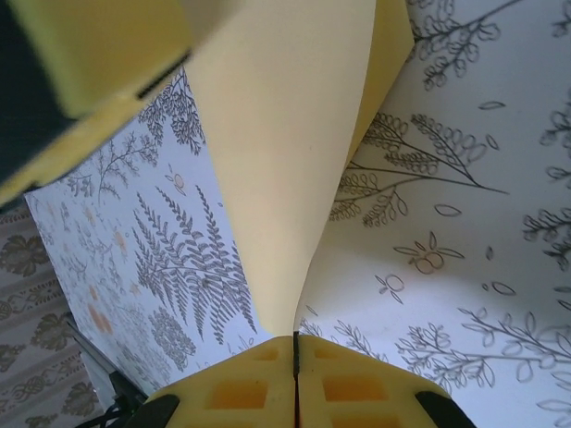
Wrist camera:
Any idea how far the surface at column 429, row 363 is from the sheet at column 280, row 160 in inches? Return JSON.

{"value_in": 3.2}

How far from the camera would you say the surface at column 64, row 309 is in inches? Return JSON.

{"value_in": 24.3}

Tell me the distance between the surface at column 406, row 295 and the surface at column 446, row 281. Report lengths in inches. Return JSON.

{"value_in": 0.6}

Which is at a greater distance from the camera, the sheet at column 280, row 160 or the surface at column 290, row 35? Return JSON.

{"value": "sheet at column 280, row 160"}

Tell me the distance between the camera and the surface at column 429, row 363. Report lengths in inches. Return JSON.

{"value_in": 4.4}

Which one is more distant from the lens: the surface at column 109, row 96 or the surface at column 406, row 295? Return JSON.

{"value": "surface at column 406, row 295"}

depth check: the surface at column 446, row 281 vs the surface at column 73, row 218, which is farther
Return JSON.

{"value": "surface at column 73, row 218"}

